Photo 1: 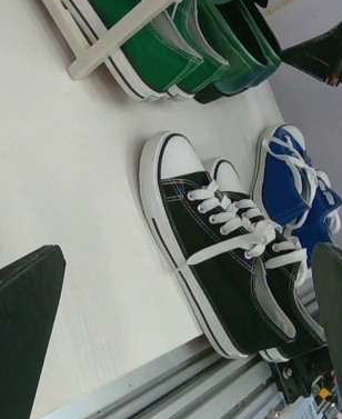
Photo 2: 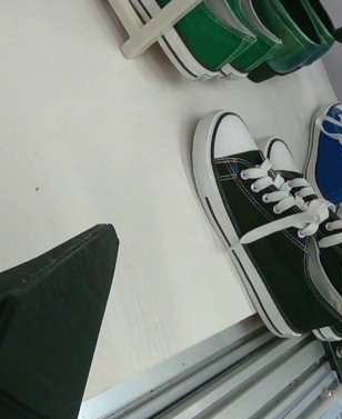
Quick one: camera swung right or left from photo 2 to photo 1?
right
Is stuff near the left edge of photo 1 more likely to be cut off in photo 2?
no
